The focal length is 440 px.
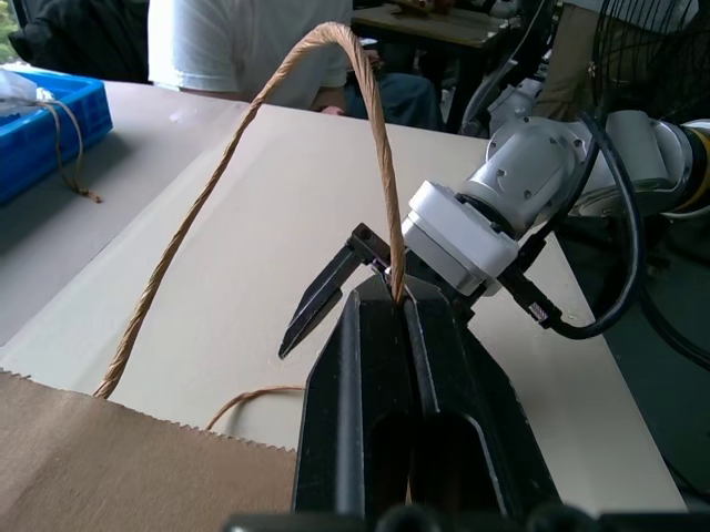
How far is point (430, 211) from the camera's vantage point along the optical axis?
0.188m

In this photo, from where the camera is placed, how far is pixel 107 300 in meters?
0.290

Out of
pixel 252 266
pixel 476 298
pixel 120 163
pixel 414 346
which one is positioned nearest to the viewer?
pixel 414 346

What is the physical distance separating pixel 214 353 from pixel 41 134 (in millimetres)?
282

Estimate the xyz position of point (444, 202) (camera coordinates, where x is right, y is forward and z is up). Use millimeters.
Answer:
(38, 184, 27)

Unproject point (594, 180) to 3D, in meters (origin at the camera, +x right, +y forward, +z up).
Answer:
(0.137, 0.247, 0.050)

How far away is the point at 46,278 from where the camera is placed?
0.986 ft

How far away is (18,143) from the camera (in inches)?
14.22

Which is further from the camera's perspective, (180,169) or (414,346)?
(180,169)

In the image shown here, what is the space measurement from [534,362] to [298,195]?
262mm

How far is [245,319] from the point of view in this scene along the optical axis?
0.951 feet

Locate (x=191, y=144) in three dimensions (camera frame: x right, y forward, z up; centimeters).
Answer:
(-18.5, 49.9, 14.0)

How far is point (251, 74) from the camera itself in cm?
81.0

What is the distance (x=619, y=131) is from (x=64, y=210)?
418 millimetres

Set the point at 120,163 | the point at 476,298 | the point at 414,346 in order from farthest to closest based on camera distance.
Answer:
the point at 120,163, the point at 476,298, the point at 414,346

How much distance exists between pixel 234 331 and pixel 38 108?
307 millimetres

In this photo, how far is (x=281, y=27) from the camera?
802 millimetres

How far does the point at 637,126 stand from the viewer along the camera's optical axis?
262mm

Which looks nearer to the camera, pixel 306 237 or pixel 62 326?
pixel 62 326

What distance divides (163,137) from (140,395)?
1.196ft

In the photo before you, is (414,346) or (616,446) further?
(616,446)

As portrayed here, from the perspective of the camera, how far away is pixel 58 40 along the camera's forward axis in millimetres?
735

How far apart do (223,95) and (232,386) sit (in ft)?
2.153
